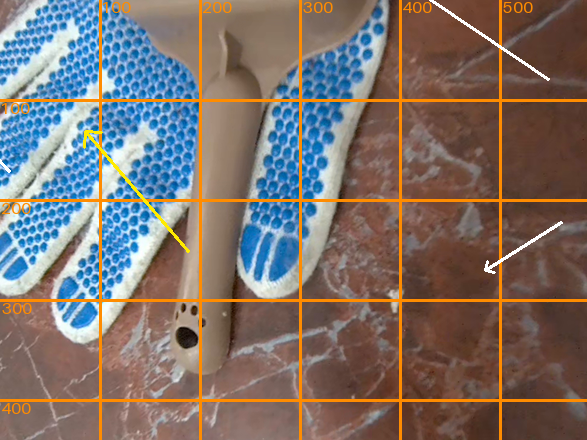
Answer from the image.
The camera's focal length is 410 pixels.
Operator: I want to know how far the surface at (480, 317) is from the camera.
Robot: That's 0.113 m.
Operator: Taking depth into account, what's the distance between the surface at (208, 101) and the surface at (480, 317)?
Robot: It comes to 0.103 m.
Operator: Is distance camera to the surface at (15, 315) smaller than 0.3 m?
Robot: Yes.
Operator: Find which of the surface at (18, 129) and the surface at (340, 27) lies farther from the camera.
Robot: The surface at (18, 129) lies farther out.
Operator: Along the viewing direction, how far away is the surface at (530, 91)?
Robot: The depth is 0.119 m.
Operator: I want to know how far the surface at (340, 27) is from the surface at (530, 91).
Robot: About 0.055 m.
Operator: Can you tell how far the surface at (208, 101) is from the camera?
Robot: Depth: 0.136 m.
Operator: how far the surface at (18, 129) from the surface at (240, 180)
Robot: Approximately 0.102 m.
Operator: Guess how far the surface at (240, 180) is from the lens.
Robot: The surface at (240, 180) sits about 0.133 m away.
